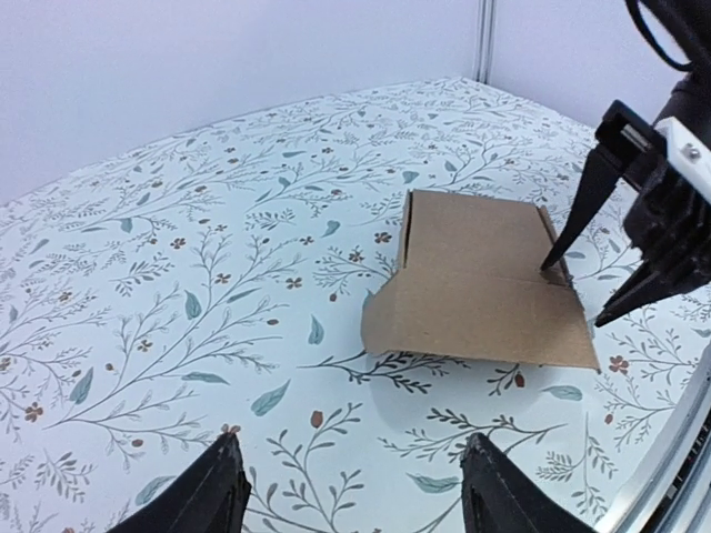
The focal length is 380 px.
**Identify whether the paper box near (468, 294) is left or right of the gripper in the image.**
Easy: right.

**Robot, is the flowered table cover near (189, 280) under 10cm from your finger tips? True or false?**
false

